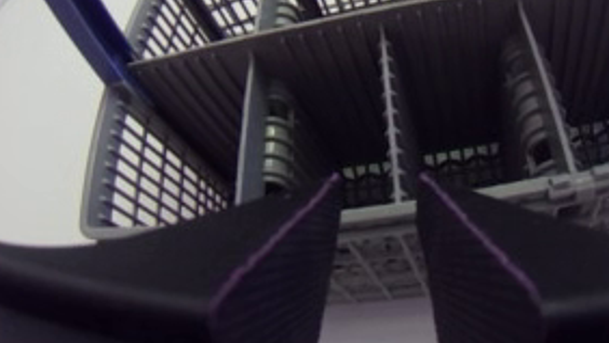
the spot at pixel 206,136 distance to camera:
8.9 in
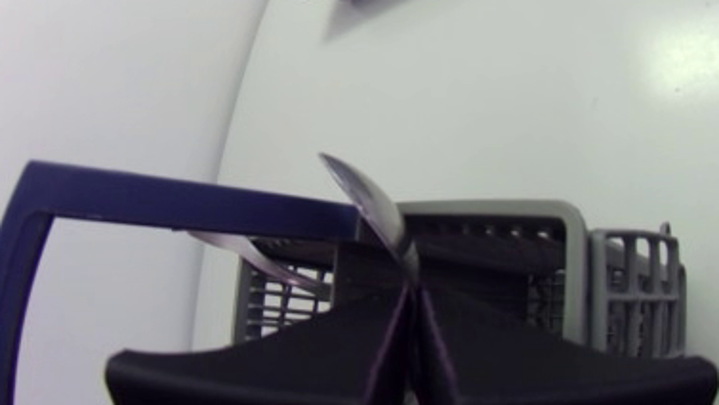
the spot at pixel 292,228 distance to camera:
4.2 in
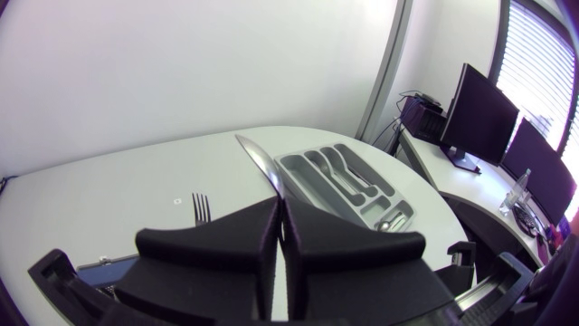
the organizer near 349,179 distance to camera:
23.5 in
